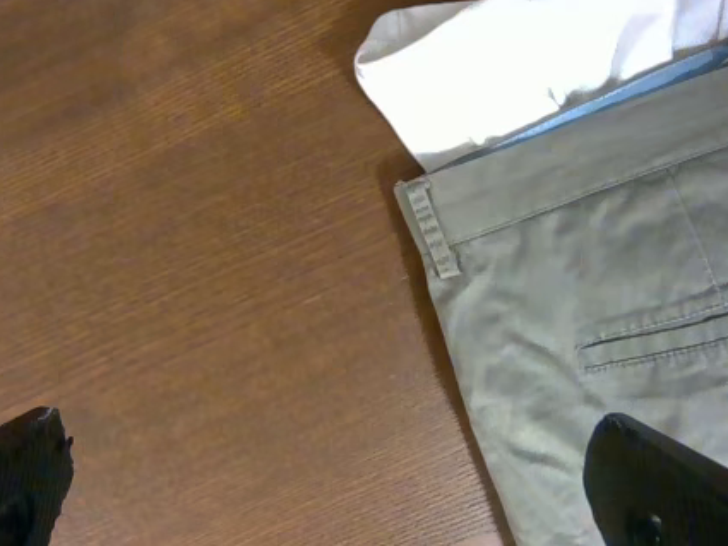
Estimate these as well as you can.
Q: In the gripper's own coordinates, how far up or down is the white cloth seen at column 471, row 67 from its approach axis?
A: 3.4 cm up.
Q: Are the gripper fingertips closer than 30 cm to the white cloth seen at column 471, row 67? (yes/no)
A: Yes.
